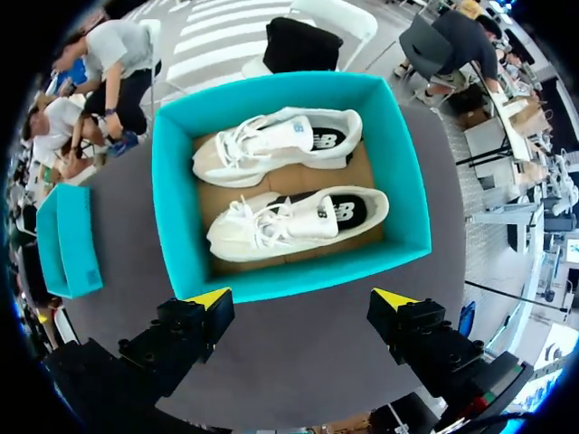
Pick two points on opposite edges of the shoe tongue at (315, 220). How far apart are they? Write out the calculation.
Physical size ≈ 6.6 cm
Edge pixels: (287, 228), (335, 215)
Size in pixels = sqrt((335 - 287)^2 + (228 - 215)^2) = 50 px
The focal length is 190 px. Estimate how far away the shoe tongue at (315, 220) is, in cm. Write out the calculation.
Depth = focal length * physical size / size in pixels = 190 * 6.6 / 50 = 25.1 cm
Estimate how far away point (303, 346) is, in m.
0.362
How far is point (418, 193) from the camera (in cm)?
24.6
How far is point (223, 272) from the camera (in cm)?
34.0
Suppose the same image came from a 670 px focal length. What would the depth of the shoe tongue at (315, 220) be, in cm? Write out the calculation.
Depth = focal length * physical size / size in pixels = 670 * 6.6 / 50 = 88.4 cm
